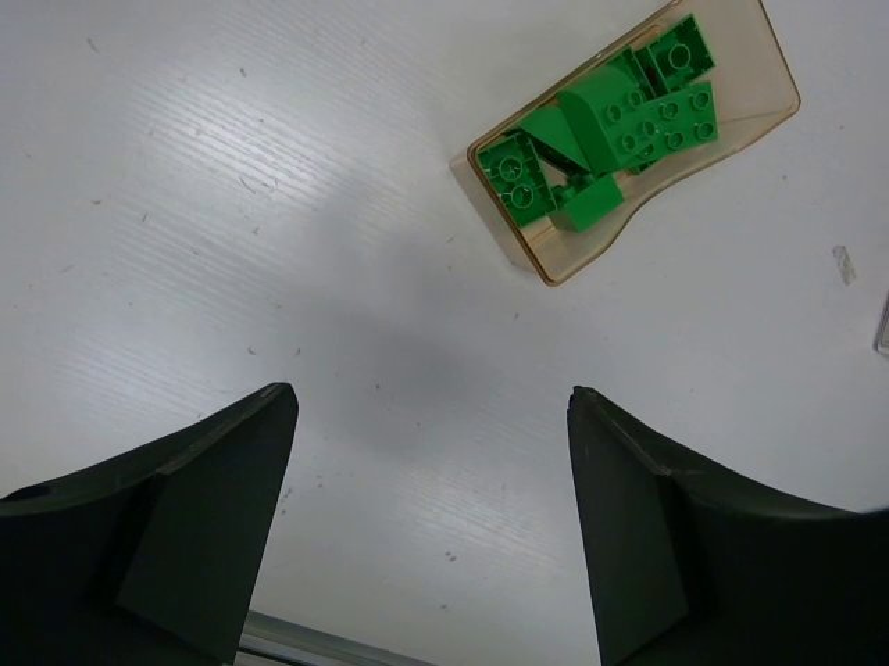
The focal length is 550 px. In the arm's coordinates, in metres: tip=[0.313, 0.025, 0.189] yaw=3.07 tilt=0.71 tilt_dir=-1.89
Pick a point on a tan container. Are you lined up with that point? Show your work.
Tan container: pixel (754, 89)
Spot straight below the gripper: (373, 309)
Offset right in the image ≈ 0.207 m
Offset up in the image ≈ 0.123 m
Image right, in the arm's axes = (cos(yaw), sin(yaw)) = (cos(3.07), sin(3.07)) = (-0.997, 0.072)
Image up, in the arm's axes = (-sin(yaw), cos(yaw)) = (-0.072, -0.997)
Move = offset right × image right + offset up × image up = 0.207 × (-0.997, 0.072) + 0.123 × (-0.072, -0.997) = (-0.215, -0.108) m
Goal = tip + move = (0.313, 0.025) + (-0.215, -0.108) = (0.098, -0.083) m
Length of the move = √((-0.215)² + (-0.108)²) = 0.241 m
Lined up (within 0.02 m)? 0.241 ≥ 0.02, so no
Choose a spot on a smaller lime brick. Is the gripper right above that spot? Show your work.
Smaller lime brick: pixel (585, 207)
Spot straight below the gripper: (373, 309)
Offset right in the image ≈ 0.112 m
Offset up in the image ≈ 0.058 m
Image right, in the arm's axes = (cos(yaw), sin(yaw)) = (cos(3.07), sin(3.07)) = (-0.997, 0.072)
Image up, in the arm's axes = (-sin(yaw), cos(yaw)) = (-0.072, -0.997)
Move = offset right × image right + offset up × image up = 0.112 × (-0.997, 0.072) + 0.058 × (-0.072, -0.997) = (-0.116, -0.050) m
Goal = tip + move = (0.313, 0.025) + (-0.116, -0.050) = (0.197, -0.025) m
Length of the move = √((-0.116)² + (-0.050)²) = 0.126 m
Lined up (within 0.02 m)? 0.126 ≥ 0.02, so no
